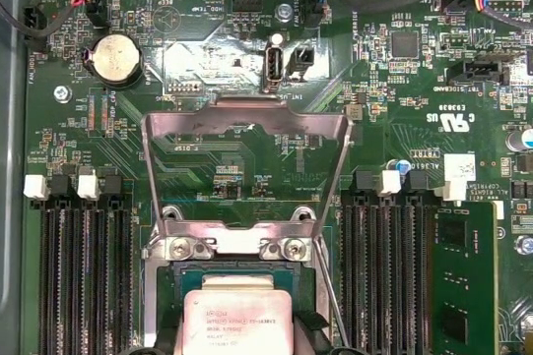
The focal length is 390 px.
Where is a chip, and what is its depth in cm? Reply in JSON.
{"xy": [405, 42], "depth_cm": 16.6}
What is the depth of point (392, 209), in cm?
15.8
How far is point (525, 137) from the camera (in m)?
0.155
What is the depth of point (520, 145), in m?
0.161
